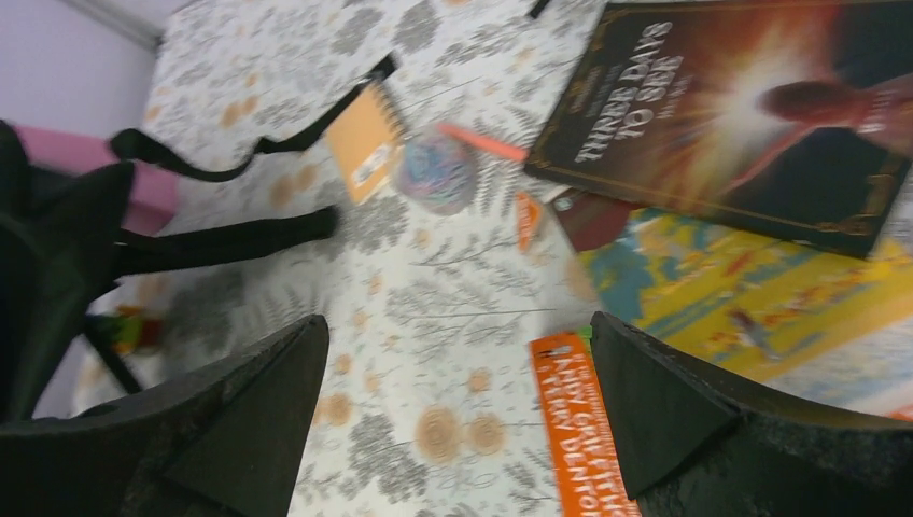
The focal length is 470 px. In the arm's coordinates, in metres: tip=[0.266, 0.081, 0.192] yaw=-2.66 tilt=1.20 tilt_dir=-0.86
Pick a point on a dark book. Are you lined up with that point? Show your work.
Dark book: pixel (730, 121)
Going straight down, the gripper lands at: (606, 355)
Gap right in the picture: about 0.090 m
Gap up in the picture: about 0.125 m
Picture right, in the arm's axes = (cos(yaw), sin(yaw)) = (cos(-2.66), sin(-2.66)) = (-0.886, -0.463)
Picture up, in the arm's axes = (-sin(yaw), cos(yaw)) = (0.463, -0.886)
Move = gap right * picture right + gap up * picture up = 0.090 * (-0.886, -0.463) + 0.125 * (0.463, -0.886) = (-0.022, -0.152) m
New position = tip + move = (0.266, 0.081) + (-0.022, -0.152) = (0.244, -0.071) m
Length of the move = sqrt((-0.022)^2 + (-0.152)^2) = 0.154 m
Lined up (within 0.02 m)? 0.154 >= 0.02, so no
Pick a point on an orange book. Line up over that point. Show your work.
Orange book: pixel (366, 135)
Going straight down, the gripper lands at: (606, 355)
Gap right in the picture: about -0.210 m
Gap up in the picture: about 0.220 m
Picture right, in the arm's axes = (cos(yaw), sin(yaw)) = (cos(-2.66), sin(-2.66)) = (-0.886, -0.463)
Picture up, in the arm's axes = (-sin(yaw), cos(yaw)) = (0.463, -0.886)
Move = gap right * picture right + gap up * picture up = -0.210 * (-0.886, -0.463) + 0.220 * (0.463, -0.886) = (0.288, -0.098) m
New position = tip + move = (0.266, 0.081) + (0.288, -0.098) = (0.554, -0.017) m
Length of the move = sqrt(0.288^2 + (-0.098)^2) = 0.304 m
Lined up before the move (within 0.02 m)? 0.304 >= 0.02, so no
